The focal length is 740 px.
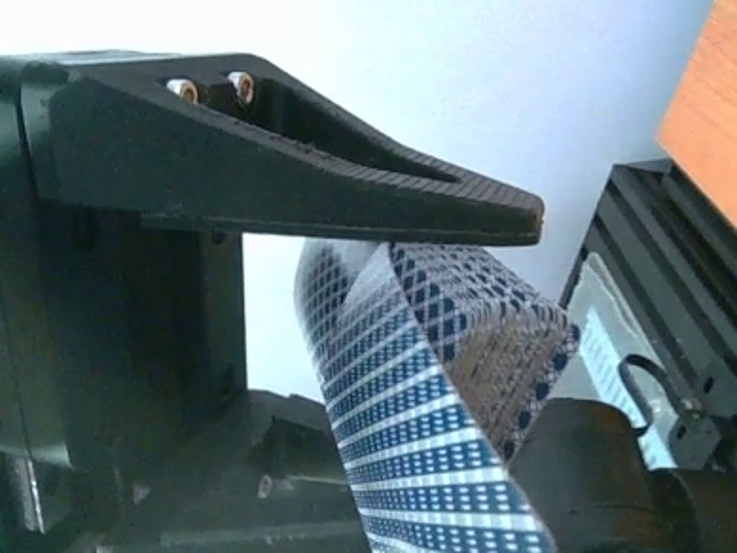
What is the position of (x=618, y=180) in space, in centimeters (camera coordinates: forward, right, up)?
(53.5, 18.3, 7.0)

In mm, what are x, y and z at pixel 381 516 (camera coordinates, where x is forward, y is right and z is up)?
(99, 2, -32)

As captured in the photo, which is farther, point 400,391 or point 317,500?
point 317,500

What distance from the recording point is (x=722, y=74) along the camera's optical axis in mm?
411

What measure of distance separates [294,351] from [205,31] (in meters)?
0.26

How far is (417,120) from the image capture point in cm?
52.7

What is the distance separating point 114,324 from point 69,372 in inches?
0.49

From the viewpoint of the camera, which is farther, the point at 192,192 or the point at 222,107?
the point at 222,107

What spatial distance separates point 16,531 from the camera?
151 mm

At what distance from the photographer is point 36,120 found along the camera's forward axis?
0.385 feet

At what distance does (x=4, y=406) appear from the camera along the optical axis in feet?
0.45

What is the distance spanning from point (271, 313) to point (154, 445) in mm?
453

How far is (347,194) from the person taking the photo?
0.12 meters

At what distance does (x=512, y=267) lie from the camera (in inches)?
23.59

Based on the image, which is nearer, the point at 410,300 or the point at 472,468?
the point at 472,468

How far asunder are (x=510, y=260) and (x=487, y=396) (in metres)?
0.52

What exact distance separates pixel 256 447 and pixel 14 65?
9.1 centimetres

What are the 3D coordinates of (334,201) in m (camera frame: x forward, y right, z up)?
(0.119, -0.005, 0.012)

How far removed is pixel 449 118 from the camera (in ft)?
1.73

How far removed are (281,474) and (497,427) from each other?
3.67 inches

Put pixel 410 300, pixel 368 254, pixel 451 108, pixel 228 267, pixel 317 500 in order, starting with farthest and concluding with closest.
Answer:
pixel 451 108 → pixel 228 267 → pixel 317 500 → pixel 368 254 → pixel 410 300

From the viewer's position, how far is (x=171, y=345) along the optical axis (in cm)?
16.0

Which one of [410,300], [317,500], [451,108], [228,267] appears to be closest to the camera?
[410,300]
